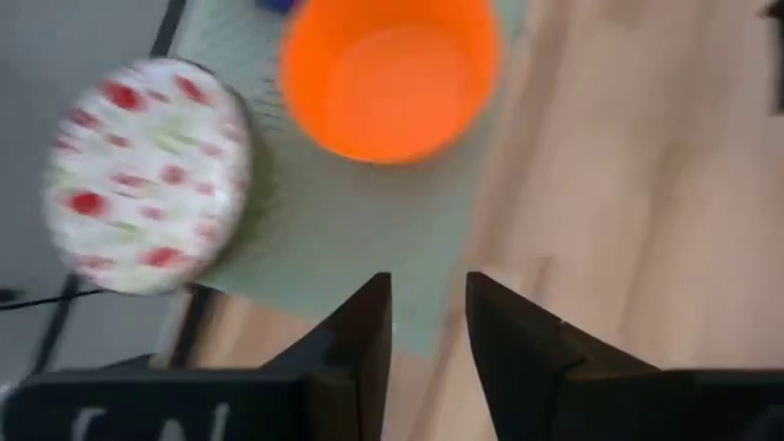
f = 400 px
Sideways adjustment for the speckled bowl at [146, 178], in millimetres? 154 mm to the left
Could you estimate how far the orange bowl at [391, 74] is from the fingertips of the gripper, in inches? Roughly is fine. 7 in
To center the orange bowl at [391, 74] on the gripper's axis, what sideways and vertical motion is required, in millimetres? 13 mm to the left; 60 mm up
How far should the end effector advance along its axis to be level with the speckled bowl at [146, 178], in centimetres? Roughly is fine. 13 cm
